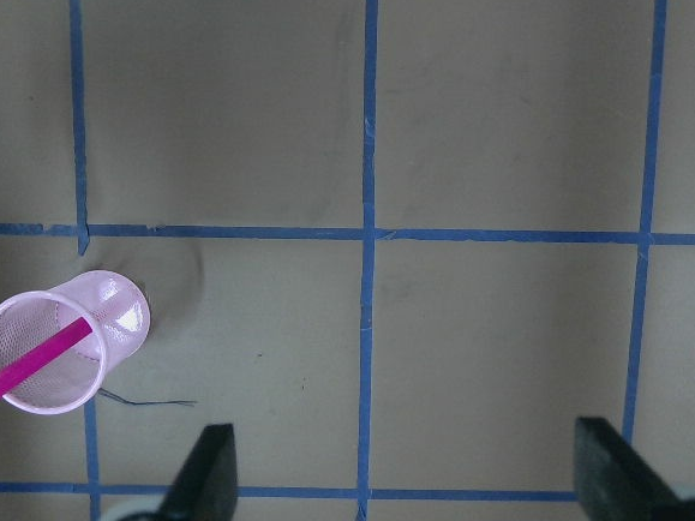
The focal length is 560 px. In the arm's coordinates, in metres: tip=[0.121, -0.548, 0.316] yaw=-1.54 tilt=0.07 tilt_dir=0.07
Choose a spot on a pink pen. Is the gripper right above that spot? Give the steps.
Pink pen: at (54, 346)
Where the gripper would land: (376, 282)
Gap right in the image: about -0.241 m
Gap up in the image: about -0.033 m
Image right, in the arm's axes = (cos(yaw), sin(yaw)) = (cos(-1.54), sin(-1.54)) = (0.031, -1.000)
Image up, in the arm's axes = (-sin(yaw), cos(yaw)) = (1.000, 0.031)
Move = gap right * image right + gap up * image up = -0.241 * (0.031, -1.000) + (-0.033) * (1.000, 0.031) = (-0.040, 0.240) m
New position = tip + move = (0.121, -0.548) + (-0.040, 0.240) = (0.081, -0.308) m
Distance to move = sqrt((-0.040)^2 + 0.240^2) = 0.243 m
Lined up (within 0.02 m)? 0.243 >= 0.02, so no
